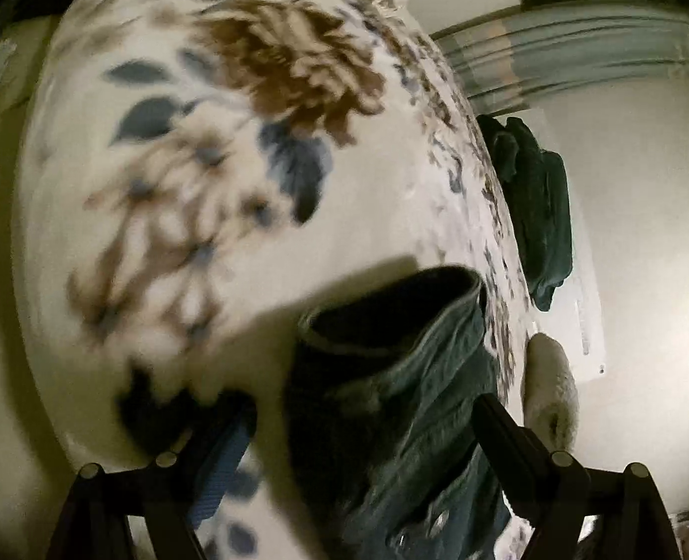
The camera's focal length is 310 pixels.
What distance separates the dark green garment at (539, 212) from the spot at (263, 259)?
[A] 102.9 cm [B] 200.1 cm
A
Is the camera closer to the spot at (596, 338) than to the dark green garment at (539, 212)?
[A] Yes [B] No
B
What distance separates the spot at (188, 362) from the spot at (214, 169)?
[A] 8.2 cm [B] 4.0 cm [C] 16.6 cm [D] 2.0 cm
A
I'd like to know the distance between the spot at (118, 300) and the spot at (596, 338).
[A] 186.6 cm [B] 1859.1 cm [C] 401.5 cm [D] 864.0 cm
A
Estimate depth: the spot at (263, 259).
[A] 2.6 cm [B] 7.8 cm [C] 4.5 cm [D] 13.4 cm
D
What's the distance from my viewpoint to the spot at (188, 362)?
[A] 5.1 cm [B] 9.8 cm
B
How much distance separates the camera from the spot at (264, 513)?
[A] 9.7 cm [B] 15.0 cm
A
How far is the spot at (598, 387) located from the spot at (264, 513)?
[A] 573.8 cm [B] 338.8 cm [C] 200.0 cm
C
